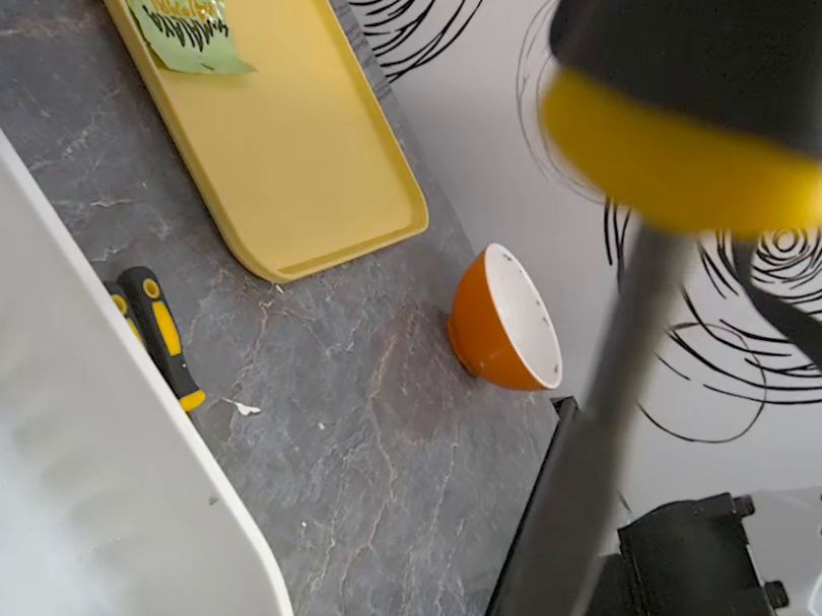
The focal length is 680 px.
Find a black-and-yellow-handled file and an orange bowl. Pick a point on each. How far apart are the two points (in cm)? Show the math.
Black-and-yellow-handled file: at (141, 279), depth ≈ 28.5 cm
Orange bowl: at (520, 363), depth ≈ 50.8 cm
Difference across the image ≈ 22.2 cm
Depth difference = 50.8 - 28.5 = 22.3 cm
Total distance = sqrt(difference across the image^2 + depth difference^2) = sqrt(22.2^2 + 22.3^2) = 31.5 cm
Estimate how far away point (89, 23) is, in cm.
34.4
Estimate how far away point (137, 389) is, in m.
0.199
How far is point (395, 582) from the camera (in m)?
0.371
